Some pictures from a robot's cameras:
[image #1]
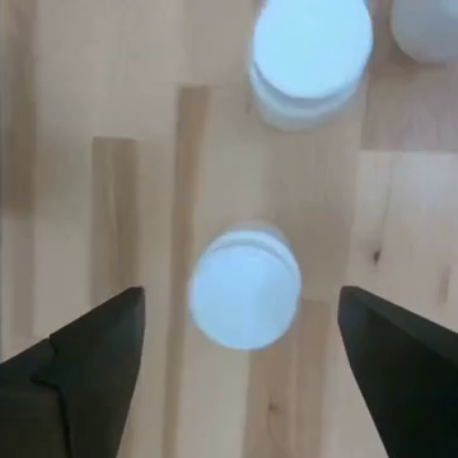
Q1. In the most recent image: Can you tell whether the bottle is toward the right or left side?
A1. Right.

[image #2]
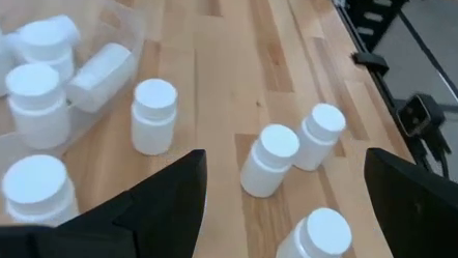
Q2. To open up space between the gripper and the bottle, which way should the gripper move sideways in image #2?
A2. Left.

